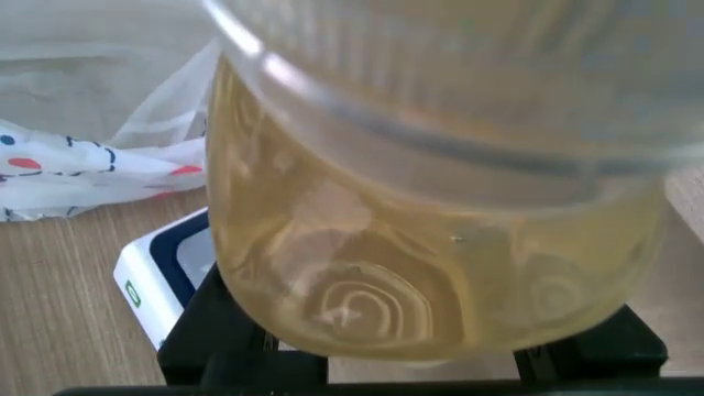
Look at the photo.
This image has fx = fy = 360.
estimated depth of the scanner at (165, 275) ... 0.203 metres
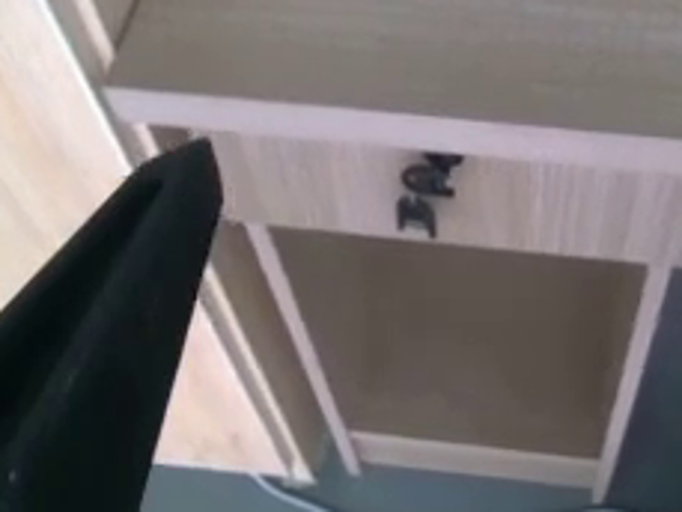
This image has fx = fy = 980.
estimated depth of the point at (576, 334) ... 0.995 metres
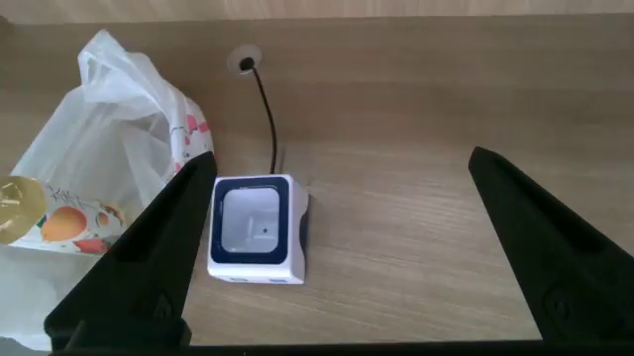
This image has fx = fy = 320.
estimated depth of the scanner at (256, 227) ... 0.319 metres
